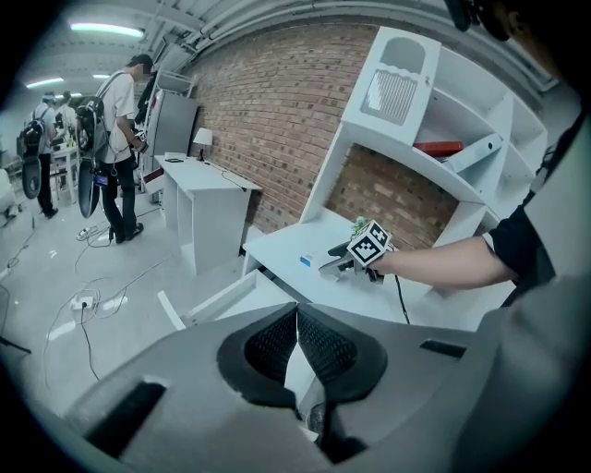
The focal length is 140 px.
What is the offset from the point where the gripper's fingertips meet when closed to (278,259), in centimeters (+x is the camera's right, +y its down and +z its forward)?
(-5.9, 2.2, 30.8)

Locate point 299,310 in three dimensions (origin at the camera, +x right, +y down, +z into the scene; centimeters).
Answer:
(0.3, 5.6, 9.5)

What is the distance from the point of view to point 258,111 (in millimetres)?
972

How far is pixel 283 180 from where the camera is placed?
1.038 meters

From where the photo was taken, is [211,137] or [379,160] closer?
[379,160]

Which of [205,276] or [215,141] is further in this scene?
[215,141]

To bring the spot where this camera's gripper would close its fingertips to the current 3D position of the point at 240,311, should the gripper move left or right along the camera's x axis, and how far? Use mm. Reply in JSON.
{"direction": "left", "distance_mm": 192}

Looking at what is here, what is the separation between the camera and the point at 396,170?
0.660 m

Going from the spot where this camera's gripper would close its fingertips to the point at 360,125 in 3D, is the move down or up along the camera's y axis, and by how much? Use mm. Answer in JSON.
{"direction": "up", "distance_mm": 486}

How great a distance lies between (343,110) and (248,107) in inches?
35.06

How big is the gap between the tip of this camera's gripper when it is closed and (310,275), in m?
0.305

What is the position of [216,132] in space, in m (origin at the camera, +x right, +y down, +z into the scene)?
(-0.908, -1.176, 1.278)

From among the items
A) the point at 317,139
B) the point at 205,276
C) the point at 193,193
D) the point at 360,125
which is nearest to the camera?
the point at 360,125

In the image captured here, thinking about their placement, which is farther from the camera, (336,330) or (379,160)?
(379,160)

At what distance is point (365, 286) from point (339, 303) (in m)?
0.162

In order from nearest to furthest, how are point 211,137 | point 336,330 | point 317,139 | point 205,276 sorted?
point 336,330
point 317,139
point 205,276
point 211,137

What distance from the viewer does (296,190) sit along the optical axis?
1.010 metres

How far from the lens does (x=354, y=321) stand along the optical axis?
0.067m

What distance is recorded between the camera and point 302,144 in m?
0.891

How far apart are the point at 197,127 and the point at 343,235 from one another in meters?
2.351

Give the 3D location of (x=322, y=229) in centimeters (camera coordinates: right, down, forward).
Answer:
(15.0, -2.6, 75.2)

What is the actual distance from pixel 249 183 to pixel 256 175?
0.104 meters

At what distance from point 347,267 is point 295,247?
20.6 centimetres

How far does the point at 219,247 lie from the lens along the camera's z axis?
1.081 metres

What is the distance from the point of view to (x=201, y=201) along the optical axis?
74.7 cm

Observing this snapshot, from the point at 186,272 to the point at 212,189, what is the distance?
2.514 ft

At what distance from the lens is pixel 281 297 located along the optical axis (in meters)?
0.468
